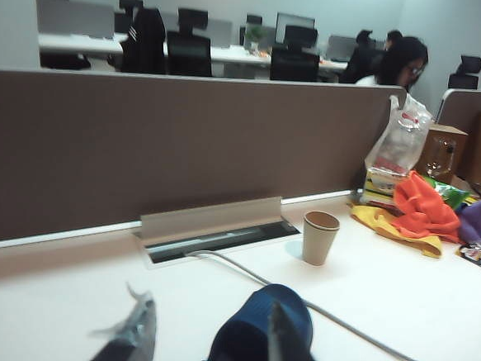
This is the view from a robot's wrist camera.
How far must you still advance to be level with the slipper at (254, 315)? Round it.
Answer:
Along where the gripper points, the separation between its tips and the slipper at (254, 315) is 28 centimetres.
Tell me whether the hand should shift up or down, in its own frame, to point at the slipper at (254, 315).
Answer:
To aim directly at the slipper at (254, 315), the end effector must shift, in its own frame, down.
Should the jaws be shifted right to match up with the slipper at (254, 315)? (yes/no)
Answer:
yes
